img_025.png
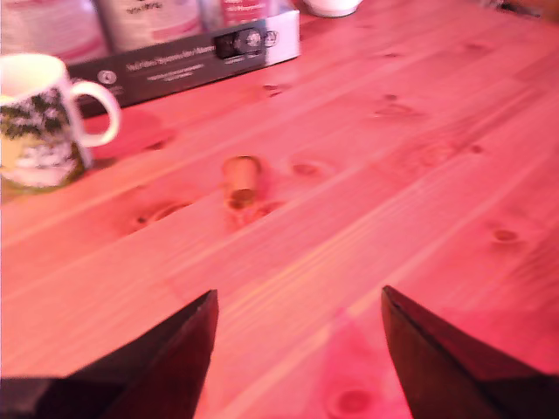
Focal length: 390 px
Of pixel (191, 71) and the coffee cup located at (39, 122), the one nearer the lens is the coffee cup located at (39, 122).
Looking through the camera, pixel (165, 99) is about 415 mm away.
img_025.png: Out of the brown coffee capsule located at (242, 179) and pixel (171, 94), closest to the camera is the brown coffee capsule located at (242, 179).
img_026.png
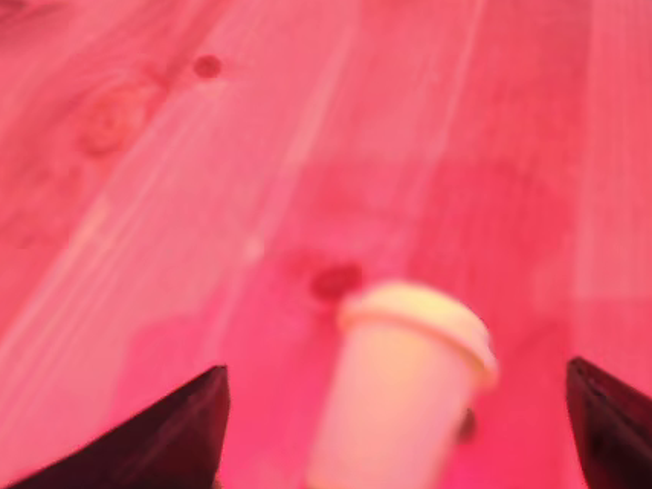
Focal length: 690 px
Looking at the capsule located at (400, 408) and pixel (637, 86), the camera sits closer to the capsule located at (400, 408).
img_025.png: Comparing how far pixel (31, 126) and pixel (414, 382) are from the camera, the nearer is pixel (414, 382).
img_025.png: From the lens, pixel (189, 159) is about 337 mm away.
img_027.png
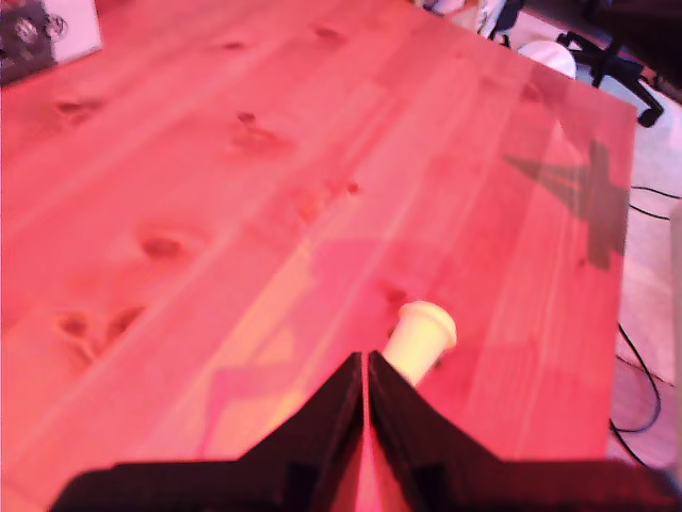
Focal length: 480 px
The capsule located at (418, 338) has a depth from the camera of 268 mm.
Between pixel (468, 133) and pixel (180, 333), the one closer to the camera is pixel (180, 333).
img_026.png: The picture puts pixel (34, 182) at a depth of 208 mm.
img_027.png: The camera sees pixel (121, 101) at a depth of 373 mm.
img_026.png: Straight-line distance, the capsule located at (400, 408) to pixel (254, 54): 157 mm.
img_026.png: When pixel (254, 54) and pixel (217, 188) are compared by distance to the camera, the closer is pixel (217, 188).
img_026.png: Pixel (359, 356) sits 144 mm from the camera.
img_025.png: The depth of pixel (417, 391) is 99 mm.
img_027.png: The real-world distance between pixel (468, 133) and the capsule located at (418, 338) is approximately 262 mm.
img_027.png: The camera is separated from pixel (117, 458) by 223 mm.
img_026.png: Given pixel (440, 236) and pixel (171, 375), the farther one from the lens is pixel (440, 236).
